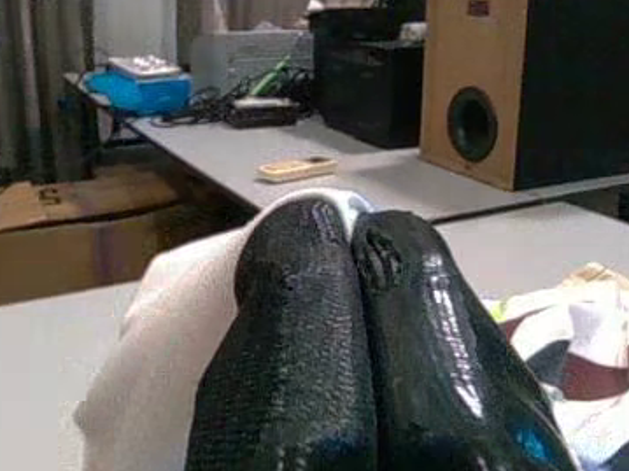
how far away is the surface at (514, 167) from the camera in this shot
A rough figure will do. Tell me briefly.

About 975mm from the camera.

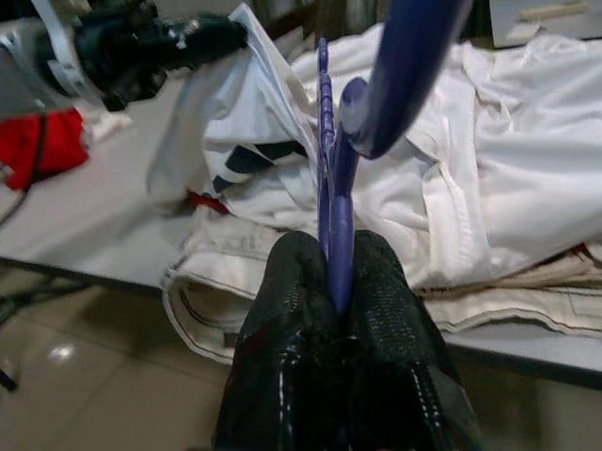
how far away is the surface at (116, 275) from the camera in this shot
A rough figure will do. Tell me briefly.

About 334mm from the camera.

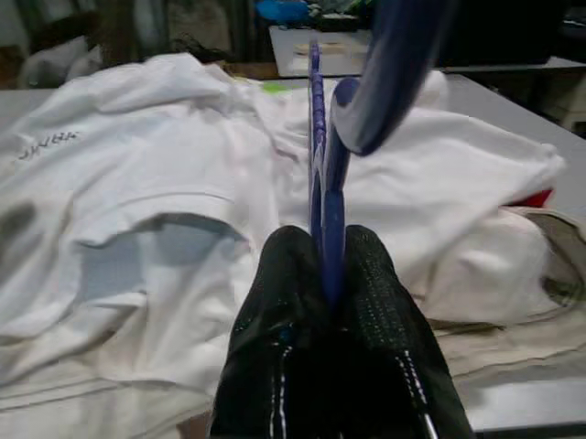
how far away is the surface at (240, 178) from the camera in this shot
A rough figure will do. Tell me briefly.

About 240mm from the camera.

